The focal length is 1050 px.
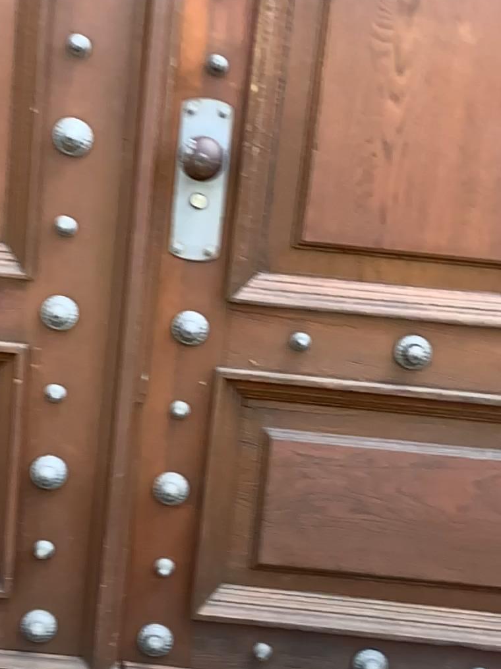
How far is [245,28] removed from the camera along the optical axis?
180 cm

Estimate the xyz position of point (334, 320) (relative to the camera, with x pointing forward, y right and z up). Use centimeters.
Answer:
(189, 15, 2)

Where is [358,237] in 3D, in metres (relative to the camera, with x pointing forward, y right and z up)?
(1.87, 0.19, 0.17)

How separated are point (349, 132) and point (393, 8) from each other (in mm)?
217

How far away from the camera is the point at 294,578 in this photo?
197 cm

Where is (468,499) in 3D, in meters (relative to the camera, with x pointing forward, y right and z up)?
(1.94, 0.40, -0.30)

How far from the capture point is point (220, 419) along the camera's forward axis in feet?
6.28

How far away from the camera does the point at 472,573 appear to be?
197 cm

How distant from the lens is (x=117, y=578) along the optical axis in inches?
76.0

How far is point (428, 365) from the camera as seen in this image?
6.21 feet

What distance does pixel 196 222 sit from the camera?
6.06ft

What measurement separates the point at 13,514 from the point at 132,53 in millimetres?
857

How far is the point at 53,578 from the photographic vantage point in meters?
1.95

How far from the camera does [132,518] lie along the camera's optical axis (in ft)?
6.27
